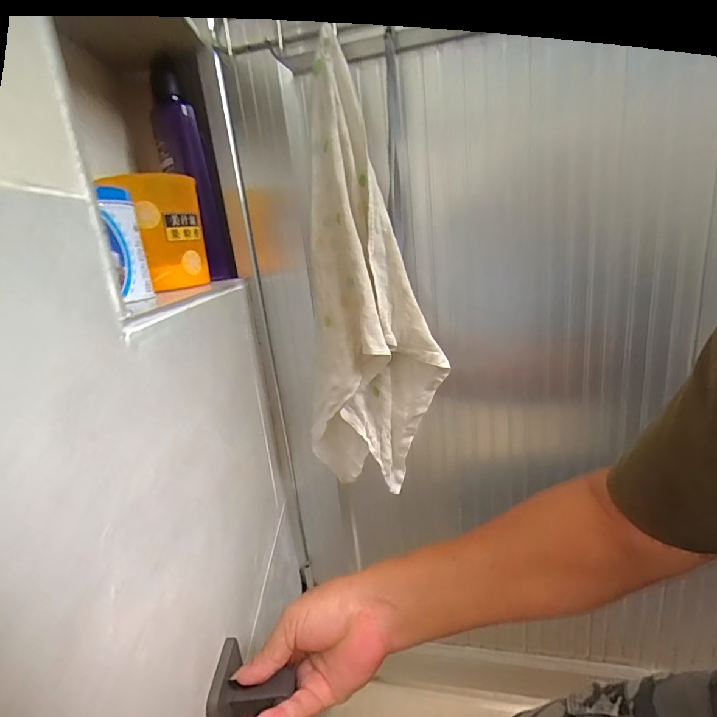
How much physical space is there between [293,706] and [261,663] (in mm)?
38

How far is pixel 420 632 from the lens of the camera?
32.4 cm

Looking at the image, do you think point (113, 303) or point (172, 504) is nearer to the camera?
point (113, 303)

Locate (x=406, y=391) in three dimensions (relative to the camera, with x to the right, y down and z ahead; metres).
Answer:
(0.060, 0.040, 0.513)

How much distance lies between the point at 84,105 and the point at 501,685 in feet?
3.477

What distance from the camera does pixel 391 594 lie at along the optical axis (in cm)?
33.1

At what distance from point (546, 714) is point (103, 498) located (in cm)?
46.5

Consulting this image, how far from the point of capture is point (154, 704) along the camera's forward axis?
0.790 feet

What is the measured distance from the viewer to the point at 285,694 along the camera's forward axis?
32.4 cm

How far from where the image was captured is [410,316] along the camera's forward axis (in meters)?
0.469

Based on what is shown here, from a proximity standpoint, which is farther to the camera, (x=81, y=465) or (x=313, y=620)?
(x=313, y=620)

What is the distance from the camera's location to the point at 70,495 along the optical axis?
0.624ft

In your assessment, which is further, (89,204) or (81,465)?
(89,204)

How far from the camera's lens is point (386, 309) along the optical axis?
46.6 cm

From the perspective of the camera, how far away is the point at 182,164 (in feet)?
1.650

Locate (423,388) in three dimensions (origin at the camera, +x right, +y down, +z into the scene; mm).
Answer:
(78, 36, 503)

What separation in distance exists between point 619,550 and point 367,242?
0.353 metres

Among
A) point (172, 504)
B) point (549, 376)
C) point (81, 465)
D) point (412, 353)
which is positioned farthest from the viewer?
point (549, 376)

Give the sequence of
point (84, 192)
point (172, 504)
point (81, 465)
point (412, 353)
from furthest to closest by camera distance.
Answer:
point (412, 353) → point (172, 504) → point (84, 192) → point (81, 465)

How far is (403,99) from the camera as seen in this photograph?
0.491m

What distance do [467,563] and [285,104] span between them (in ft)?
1.728

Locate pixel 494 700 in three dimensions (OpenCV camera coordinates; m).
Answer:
(0.226, 0.568, 0.693)

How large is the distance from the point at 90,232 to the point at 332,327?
276 millimetres
